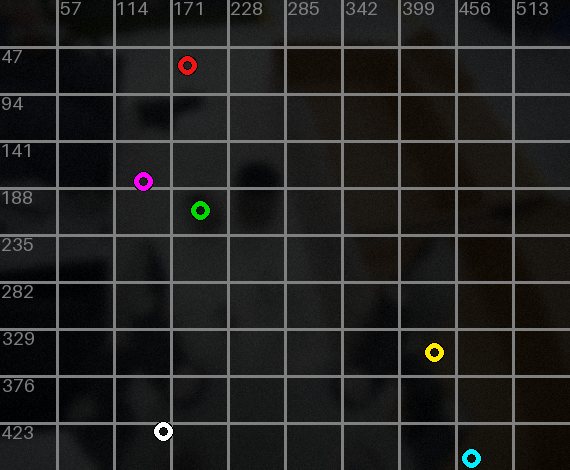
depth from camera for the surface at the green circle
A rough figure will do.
24cm
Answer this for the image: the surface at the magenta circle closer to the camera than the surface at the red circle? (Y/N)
Y
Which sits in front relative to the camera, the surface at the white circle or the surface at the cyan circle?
the surface at the white circle
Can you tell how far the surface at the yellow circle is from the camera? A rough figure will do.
26cm
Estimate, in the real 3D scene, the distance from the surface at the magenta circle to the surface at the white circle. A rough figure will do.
31cm
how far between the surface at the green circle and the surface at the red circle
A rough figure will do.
33cm
